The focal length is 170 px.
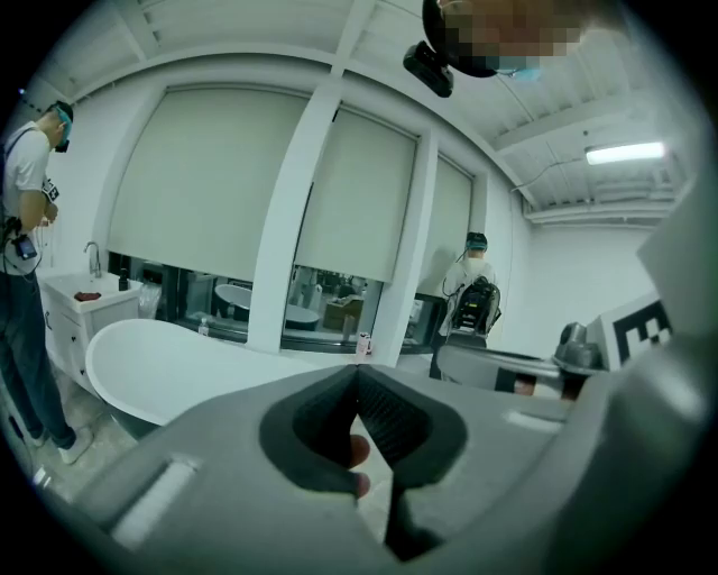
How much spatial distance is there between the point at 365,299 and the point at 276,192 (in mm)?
1253

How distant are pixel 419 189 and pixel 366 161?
477 mm

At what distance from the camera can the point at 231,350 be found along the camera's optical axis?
2.864 feet

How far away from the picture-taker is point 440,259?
5.032 feet

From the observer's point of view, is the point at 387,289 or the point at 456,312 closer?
the point at 456,312

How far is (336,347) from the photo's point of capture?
4.803 ft

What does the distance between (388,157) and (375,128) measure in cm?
30.0

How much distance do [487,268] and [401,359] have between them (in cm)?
111.3

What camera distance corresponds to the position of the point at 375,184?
1.220 meters

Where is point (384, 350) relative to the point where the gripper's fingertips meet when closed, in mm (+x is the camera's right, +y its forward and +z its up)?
(194, 1198, -477)

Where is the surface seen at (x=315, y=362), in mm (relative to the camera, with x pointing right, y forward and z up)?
(-338, 1231, -599)

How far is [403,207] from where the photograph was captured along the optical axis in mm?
1320

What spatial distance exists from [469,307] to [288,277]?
1.201 metres

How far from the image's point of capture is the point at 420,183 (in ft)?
3.972

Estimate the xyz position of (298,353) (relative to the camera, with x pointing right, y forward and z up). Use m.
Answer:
(-0.495, 1.294, -0.559)

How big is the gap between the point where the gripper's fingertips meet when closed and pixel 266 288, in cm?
101.9

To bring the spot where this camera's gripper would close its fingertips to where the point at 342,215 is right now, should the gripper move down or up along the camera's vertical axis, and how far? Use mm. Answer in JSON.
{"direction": "up", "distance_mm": 569}

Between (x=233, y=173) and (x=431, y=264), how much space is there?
1.759 meters

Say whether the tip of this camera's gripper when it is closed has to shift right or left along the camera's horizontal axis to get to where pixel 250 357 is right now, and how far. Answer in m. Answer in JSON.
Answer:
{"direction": "left", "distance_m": 0.696}

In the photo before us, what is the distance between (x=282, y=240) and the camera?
947 millimetres

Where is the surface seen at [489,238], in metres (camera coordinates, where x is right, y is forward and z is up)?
(1.365, 1.485, 0.490)

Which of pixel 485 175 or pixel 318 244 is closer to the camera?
pixel 318 244

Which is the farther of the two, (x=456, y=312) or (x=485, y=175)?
(x=485, y=175)

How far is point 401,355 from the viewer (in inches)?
64.31

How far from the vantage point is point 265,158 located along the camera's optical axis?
3.071 ft
